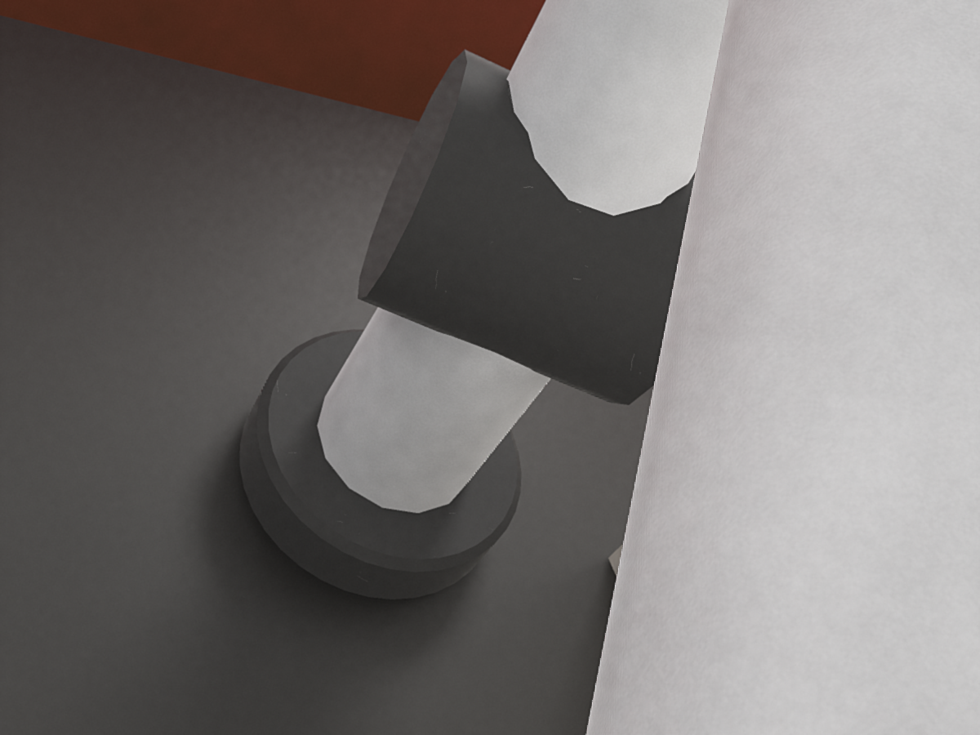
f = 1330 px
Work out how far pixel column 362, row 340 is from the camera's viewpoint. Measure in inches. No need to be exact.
22

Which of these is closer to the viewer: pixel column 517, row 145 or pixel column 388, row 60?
pixel column 517, row 145

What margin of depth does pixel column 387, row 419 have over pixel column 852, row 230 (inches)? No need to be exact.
14

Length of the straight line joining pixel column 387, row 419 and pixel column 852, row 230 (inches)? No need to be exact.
14

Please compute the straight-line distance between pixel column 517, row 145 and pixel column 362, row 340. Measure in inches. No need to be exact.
6

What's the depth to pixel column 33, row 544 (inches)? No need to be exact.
21

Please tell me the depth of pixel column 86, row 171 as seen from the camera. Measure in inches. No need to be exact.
26

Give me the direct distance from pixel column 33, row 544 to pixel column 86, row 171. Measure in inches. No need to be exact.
8

